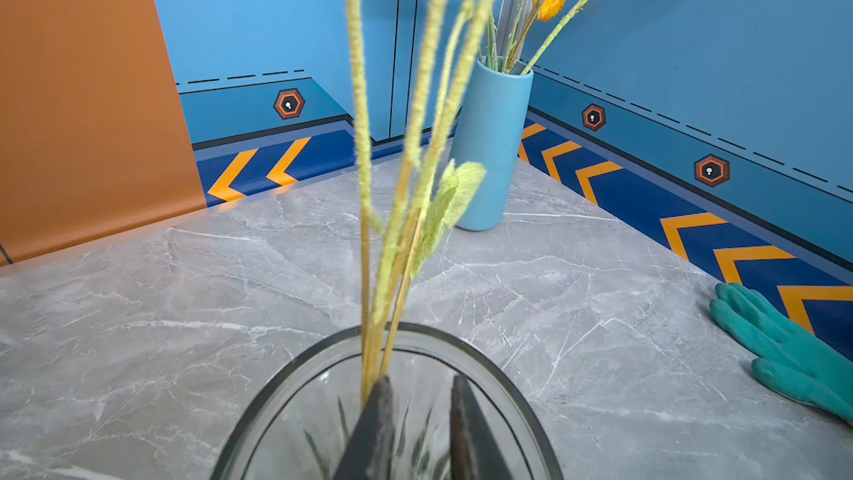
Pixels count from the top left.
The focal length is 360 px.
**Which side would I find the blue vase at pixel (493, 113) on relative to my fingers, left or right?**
Relative to the gripper, the blue vase at pixel (493, 113) is on the right.

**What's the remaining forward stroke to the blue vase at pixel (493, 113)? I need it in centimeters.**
The blue vase at pixel (493, 113) lies ahead of the gripper tips, along the gripper axis, by 36.2cm.

